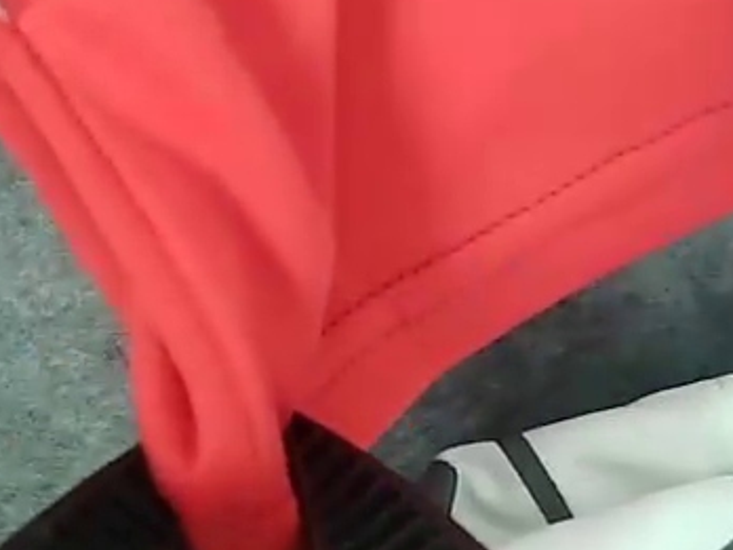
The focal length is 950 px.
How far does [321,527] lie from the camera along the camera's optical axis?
4.24 inches

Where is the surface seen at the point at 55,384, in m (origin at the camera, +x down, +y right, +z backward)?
(0.022, -0.061, -0.184)

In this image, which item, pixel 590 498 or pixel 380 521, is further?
pixel 590 498

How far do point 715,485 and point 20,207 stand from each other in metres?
0.130

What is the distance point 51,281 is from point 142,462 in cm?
6.9

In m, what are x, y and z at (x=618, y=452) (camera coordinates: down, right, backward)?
(0.031, 0.044, -0.169)

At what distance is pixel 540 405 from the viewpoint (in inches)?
7.78

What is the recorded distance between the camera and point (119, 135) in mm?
122

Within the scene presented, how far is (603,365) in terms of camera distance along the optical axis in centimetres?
19.5

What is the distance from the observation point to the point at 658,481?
6.57 inches

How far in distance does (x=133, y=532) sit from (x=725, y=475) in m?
0.105

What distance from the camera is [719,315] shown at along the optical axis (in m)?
0.193

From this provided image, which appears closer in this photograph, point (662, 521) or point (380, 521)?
point (380, 521)

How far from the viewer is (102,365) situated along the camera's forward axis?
0.184 meters

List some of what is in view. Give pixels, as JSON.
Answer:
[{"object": "red shirt", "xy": [477, 17]}]

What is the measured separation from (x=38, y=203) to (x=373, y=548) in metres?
0.099

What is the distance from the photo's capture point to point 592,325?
19.1cm
